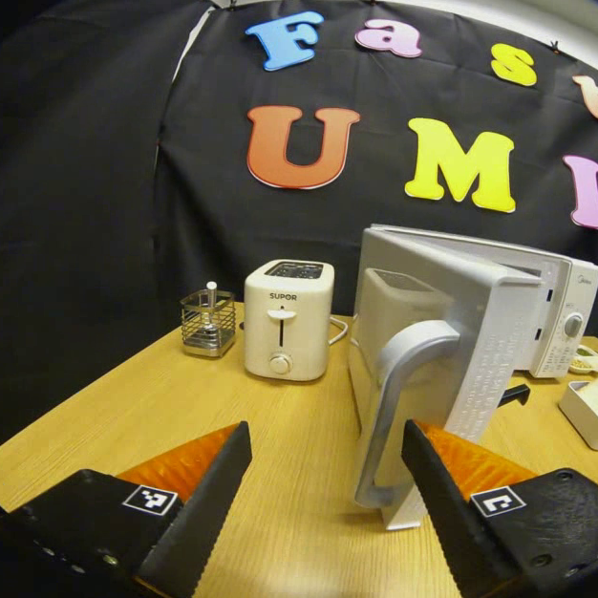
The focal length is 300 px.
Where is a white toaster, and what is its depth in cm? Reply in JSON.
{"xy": [289, 286], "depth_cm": 38.3}
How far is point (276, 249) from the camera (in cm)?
77.8
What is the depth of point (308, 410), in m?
0.35
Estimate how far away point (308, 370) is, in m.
0.41
